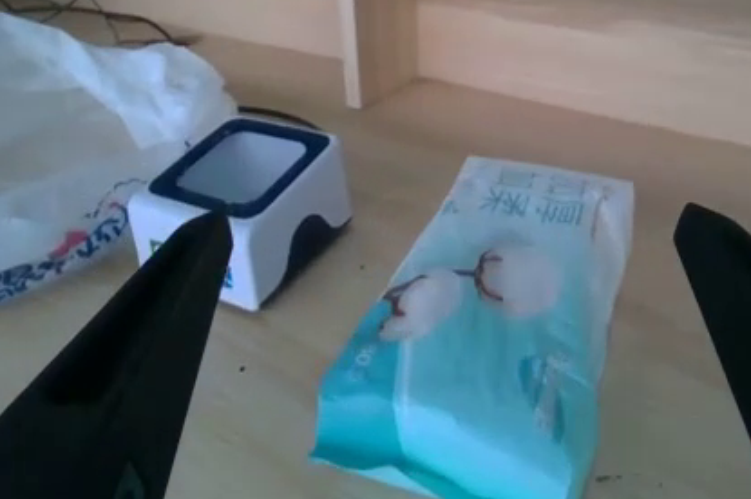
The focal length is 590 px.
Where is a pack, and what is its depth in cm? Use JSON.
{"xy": [482, 351], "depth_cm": 24.5}
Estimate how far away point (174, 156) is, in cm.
43.0
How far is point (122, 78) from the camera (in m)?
0.515
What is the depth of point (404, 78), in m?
0.642
